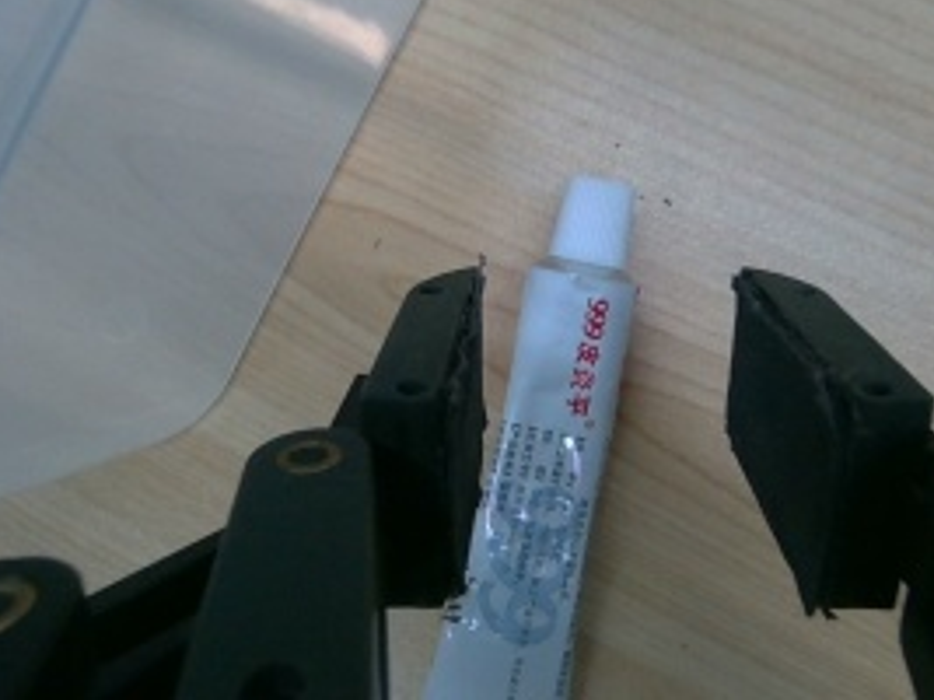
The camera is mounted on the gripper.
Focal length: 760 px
<question>Confirm or deny: the ribbed white cap is wider than 3 cm.</question>
<answer>No</answer>
